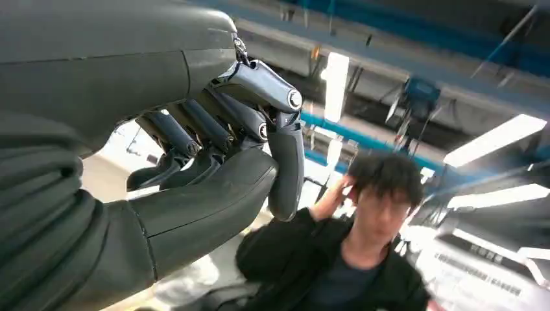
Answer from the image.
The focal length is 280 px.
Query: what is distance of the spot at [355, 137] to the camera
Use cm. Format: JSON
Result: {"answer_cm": 399.8}
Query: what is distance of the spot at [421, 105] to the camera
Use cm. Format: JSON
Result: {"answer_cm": 207.8}
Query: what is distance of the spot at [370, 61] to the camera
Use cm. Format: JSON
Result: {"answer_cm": 232.0}
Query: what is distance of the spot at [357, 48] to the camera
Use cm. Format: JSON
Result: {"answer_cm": 236.2}
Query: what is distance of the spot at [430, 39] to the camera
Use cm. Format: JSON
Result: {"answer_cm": 192.2}
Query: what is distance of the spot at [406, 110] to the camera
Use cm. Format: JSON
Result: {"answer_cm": 208.8}
